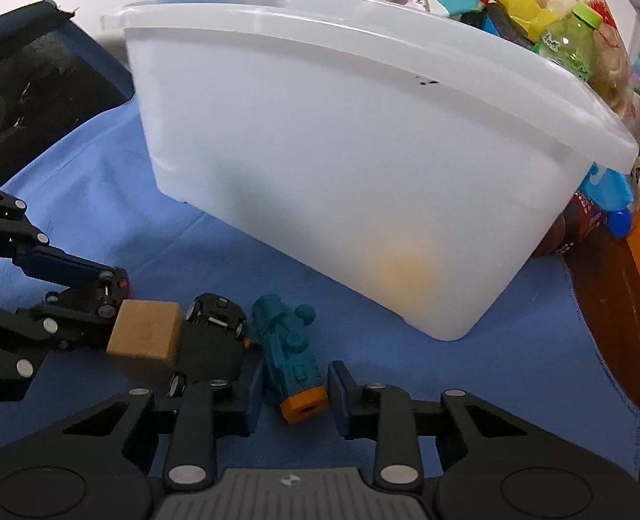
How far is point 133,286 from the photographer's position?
0.189 m

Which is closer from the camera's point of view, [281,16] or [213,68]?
[281,16]

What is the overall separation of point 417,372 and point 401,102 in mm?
129

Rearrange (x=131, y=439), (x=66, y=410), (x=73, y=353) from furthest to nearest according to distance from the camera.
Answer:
(x=73, y=353) > (x=66, y=410) > (x=131, y=439)

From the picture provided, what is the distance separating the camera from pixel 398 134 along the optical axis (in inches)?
4.97

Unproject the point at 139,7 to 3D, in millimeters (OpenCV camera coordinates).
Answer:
(-87, -131, 132)

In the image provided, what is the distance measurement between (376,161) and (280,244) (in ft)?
0.297

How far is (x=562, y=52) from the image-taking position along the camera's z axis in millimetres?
241

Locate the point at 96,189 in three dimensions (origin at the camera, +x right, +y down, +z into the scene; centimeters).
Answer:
(-17.6, -5.9, 24.3)

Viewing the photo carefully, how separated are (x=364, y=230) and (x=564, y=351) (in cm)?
16.4

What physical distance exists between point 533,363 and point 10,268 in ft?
1.154

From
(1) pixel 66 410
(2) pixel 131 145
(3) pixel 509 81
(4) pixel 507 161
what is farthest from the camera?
(2) pixel 131 145

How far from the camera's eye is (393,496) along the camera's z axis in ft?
0.161

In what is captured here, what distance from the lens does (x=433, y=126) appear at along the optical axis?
11.6 centimetres

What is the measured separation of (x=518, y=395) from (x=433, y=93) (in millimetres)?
164

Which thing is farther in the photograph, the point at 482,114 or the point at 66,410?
the point at 66,410

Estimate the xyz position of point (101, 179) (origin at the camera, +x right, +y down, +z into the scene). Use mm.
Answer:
(-176, -69, 251)

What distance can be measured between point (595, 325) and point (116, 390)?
324mm

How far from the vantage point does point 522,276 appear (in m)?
0.236

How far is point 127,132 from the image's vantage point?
0.297m

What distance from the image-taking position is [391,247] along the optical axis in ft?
0.544

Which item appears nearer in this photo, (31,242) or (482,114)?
(482,114)

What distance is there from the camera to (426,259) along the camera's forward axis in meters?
0.159
